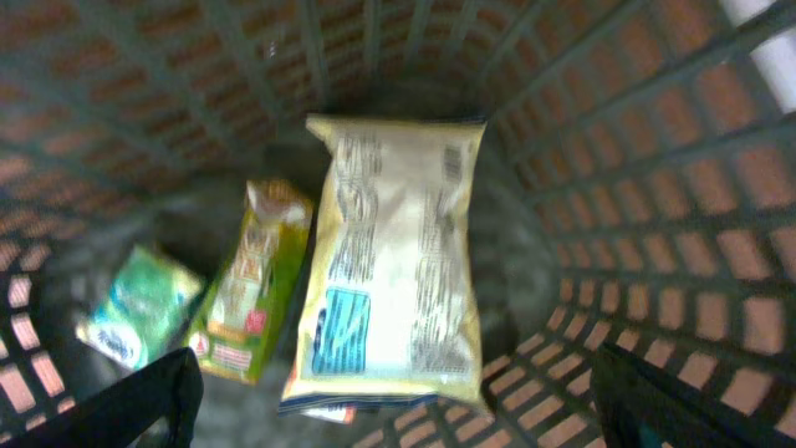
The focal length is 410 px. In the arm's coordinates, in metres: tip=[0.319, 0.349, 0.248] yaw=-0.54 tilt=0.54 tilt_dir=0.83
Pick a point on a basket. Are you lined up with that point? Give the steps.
Basket: at (631, 91)
Going straight down, the gripper lands at: (369, 300)
Gap right in the image ≈ 0.120 m
Gap up in the image ≈ 0.103 m
Image right, in the arm's axes = (cos(yaw), sin(yaw)) = (cos(-0.54), sin(-0.54)) = (0.858, -0.514)
Image up, in the arm's axes = (-sin(yaw), cos(yaw)) = (0.514, 0.858)
Move = gap right · image right + gap up · image up = 0.120 · (0.858, -0.514) + 0.103 · (0.514, 0.858) = (0.156, 0.027) m
New position = tip + move = (0.319, 0.349) + (0.156, 0.027) = (0.475, 0.376) m
Distance to move = √(0.156² + 0.027²) = 0.158 m
Lined up (within 0.02 m)? 0.158 ≥ 0.02, so no
